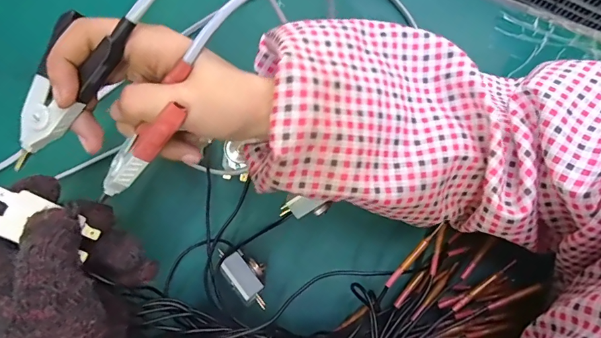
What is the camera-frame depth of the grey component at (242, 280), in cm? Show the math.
Edges: (225, 258), (266, 309)
Real size across the line of sight ≈ 5.2 cm
Size in pixels = sqrt((266 - 225)^2 + (309 - 258)^2) = 65 px
Focal length ≈ 400 px
Depth = focal length * real size / size in pixels = 400 * 5.2 / 65 = 32.0 cm
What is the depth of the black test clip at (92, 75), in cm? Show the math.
Edges: (137, 12), (15, 170)
Real size across the line of sight ≈ 10.7 cm
Size in pixels = sqrt((137 - 15)^2 + (170 - 12)^2) = 200 px
Depth = focal length * real size / size in pixels = 400 * 10.7 / 200 = 21.4 cm
